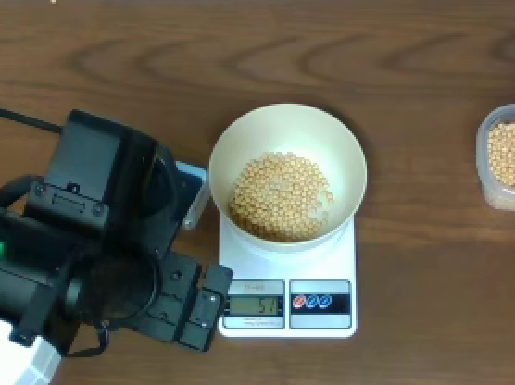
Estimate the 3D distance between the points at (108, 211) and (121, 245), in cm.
7.5
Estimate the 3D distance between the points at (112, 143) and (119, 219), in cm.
5.1
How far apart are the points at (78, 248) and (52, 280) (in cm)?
2.2
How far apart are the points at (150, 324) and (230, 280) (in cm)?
6.7
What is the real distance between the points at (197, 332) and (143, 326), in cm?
4.0
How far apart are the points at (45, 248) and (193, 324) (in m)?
0.199
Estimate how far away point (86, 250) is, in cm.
45.5
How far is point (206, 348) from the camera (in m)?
0.622
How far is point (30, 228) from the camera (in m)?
0.450
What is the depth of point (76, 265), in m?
0.449
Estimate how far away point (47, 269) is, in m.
0.438
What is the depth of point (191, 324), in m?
0.624
